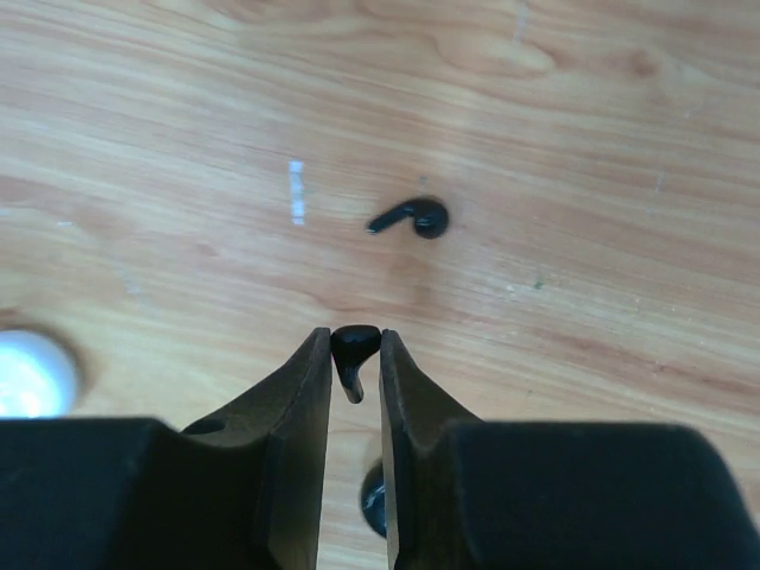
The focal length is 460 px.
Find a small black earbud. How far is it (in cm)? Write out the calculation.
Position in the image: (429, 213)
Endpoints: (384, 213), (448, 220)
Size in pixels = √((448 − 384)² + (220 − 213)²) = 64 px
Real size ≈ 2.6 cm
Depth = focal length × real size / size in pixels = 460 × 2.6 / 64 = 18.7 cm
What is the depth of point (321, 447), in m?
0.114
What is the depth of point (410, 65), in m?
0.169
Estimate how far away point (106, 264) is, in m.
0.205
